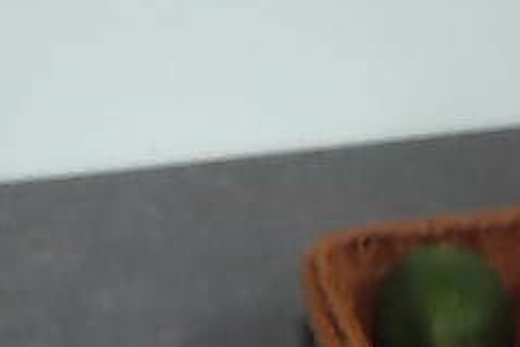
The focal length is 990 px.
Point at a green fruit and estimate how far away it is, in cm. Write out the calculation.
Pixel: (442, 306)
Endpoints: (376, 328), (512, 328)
Size in pixels = 512 - 376 = 136 px
Real size ≈ 5.3 cm
Depth = focal length × real size / size in pixels = 990 × 5.3 / 136 = 38.6 cm
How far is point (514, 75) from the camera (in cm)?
73.0
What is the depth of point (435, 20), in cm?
70.9
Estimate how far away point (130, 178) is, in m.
0.742
